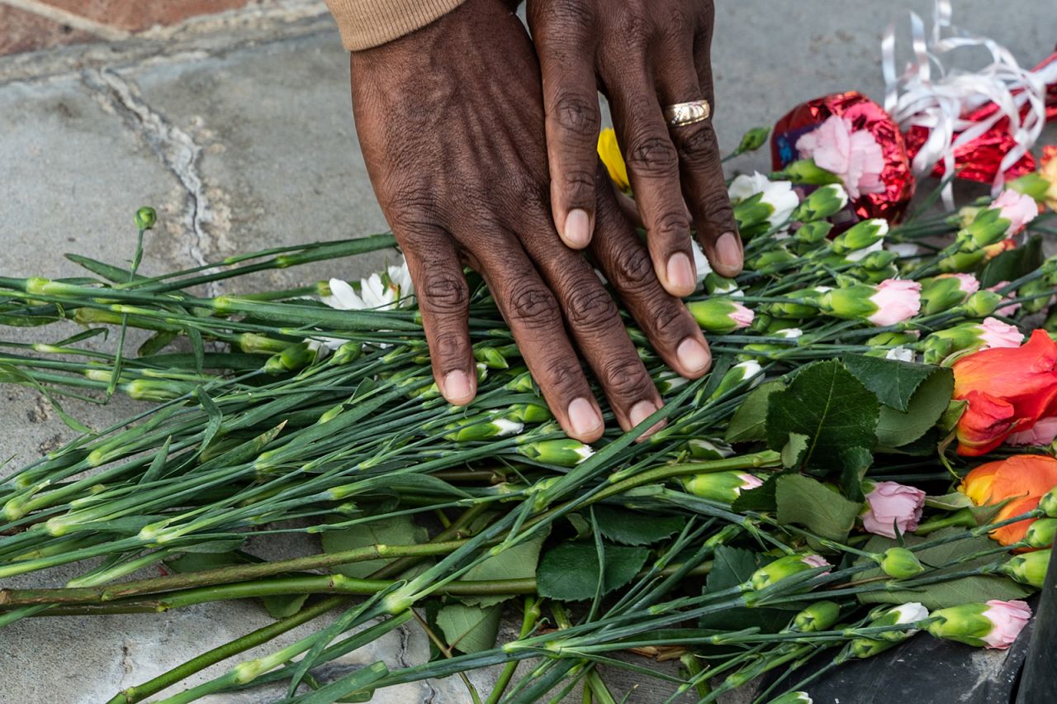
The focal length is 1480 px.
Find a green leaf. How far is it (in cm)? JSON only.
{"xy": [945, 587], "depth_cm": 55.3}
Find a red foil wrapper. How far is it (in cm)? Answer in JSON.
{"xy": [860, 121], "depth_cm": 75.3}
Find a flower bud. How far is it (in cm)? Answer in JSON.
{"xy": [981, 623], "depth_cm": 53.1}
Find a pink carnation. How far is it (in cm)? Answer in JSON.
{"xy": [846, 154], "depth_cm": 71.5}
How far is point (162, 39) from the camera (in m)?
0.92
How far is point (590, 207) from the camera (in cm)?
60.9
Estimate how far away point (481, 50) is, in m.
0.62
